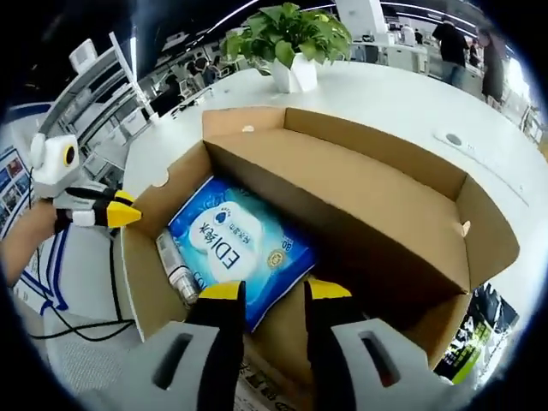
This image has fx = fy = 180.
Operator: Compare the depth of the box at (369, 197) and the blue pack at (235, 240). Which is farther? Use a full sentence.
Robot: Between the box at (369, 197) and the blue pack at (235, 240), the one lying at greater depth is the blue pack.
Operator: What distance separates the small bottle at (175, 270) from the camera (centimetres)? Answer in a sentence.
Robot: The distance between the camera and the small bottle at (175, 270) comes out to 17 cm.
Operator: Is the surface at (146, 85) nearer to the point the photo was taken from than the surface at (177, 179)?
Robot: nope
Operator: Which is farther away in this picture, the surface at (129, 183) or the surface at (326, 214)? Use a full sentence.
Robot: In this photo, of the surface at (129, 183) and the surface at (326, 214), the more distant one is the surface at (129, 183).
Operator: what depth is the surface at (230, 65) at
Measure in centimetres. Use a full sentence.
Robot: From where the picture was taken, the surface at (230, 65) is about 427 cm away.
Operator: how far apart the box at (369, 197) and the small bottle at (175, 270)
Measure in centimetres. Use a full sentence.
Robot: From the box at (369, 197) to the small bottle at (175, 270) it is 20 cm.
